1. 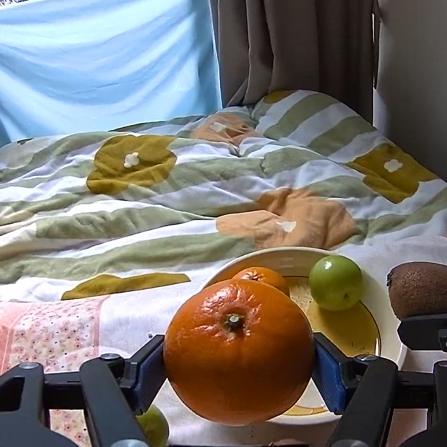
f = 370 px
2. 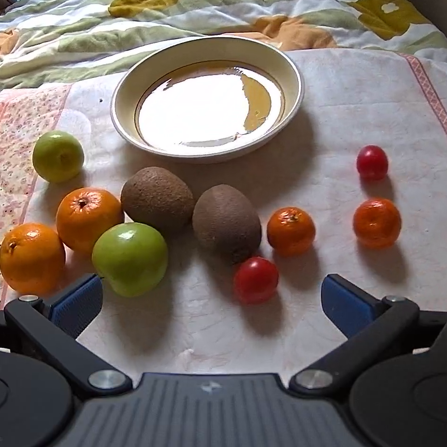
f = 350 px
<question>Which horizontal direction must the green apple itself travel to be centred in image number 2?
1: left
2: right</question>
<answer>2</answer>
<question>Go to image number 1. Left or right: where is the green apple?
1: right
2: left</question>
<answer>1</answer>
